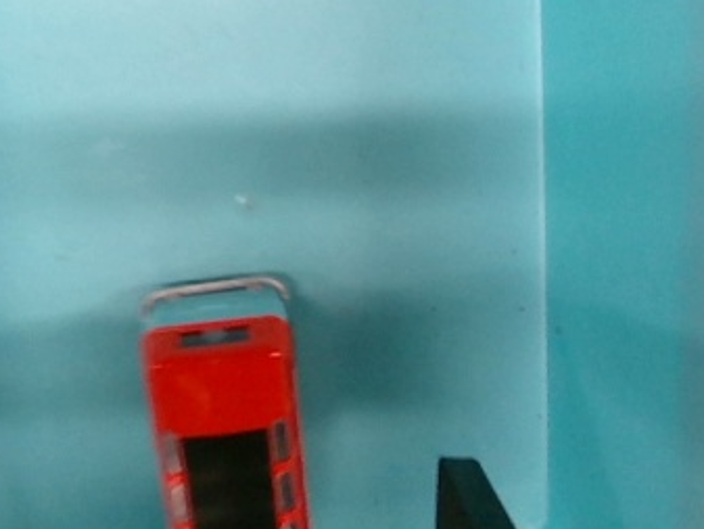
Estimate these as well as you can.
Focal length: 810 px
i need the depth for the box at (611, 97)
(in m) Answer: 0.252 m.
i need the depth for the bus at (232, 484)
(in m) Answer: 0.257 m.
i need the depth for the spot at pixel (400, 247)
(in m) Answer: 0.301 m.
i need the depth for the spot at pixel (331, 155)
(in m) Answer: 0.287 m.
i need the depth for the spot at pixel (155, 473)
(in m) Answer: 0.312 m.
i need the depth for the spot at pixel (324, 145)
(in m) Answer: 0.286 m.
